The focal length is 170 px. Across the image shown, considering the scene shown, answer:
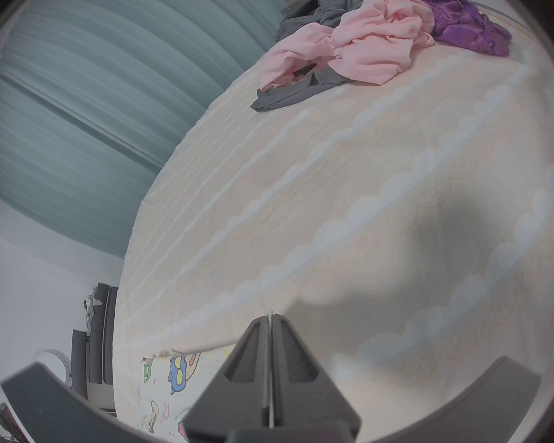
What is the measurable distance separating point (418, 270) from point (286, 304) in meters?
0.086

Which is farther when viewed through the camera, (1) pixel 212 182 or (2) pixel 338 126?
(1) pixel 212 182

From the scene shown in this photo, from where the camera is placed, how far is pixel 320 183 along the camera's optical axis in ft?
0.451

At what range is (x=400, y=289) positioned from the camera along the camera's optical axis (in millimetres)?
76

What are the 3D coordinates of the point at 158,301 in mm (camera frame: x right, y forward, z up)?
(-216, 243, -144)

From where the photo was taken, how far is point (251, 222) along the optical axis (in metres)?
0.170

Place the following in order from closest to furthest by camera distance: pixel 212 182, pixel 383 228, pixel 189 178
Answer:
pixel 383 228 → pixel 212 182 → pixel 189 178

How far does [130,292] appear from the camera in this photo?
0.414 m

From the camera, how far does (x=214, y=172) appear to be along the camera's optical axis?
28.9 centimetres

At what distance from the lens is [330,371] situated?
0.077 metres

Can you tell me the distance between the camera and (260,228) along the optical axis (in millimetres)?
158

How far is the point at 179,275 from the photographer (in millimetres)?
223

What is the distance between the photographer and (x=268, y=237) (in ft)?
0.483

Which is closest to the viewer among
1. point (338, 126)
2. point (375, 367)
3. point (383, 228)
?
point (375, 367)

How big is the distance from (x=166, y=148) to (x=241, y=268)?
1501 millimetres

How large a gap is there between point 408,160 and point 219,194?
226 millimetres

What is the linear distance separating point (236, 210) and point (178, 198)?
28.8 cm

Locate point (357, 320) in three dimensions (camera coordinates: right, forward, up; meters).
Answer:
(0.047, 0.082, -0.056)

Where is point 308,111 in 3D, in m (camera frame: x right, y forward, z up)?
(0.042, 0.196, 0.142)

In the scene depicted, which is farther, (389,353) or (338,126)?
(338,126)

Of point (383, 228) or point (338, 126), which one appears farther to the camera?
point (338, 126)

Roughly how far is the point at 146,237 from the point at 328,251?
618mm

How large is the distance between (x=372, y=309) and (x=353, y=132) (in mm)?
142
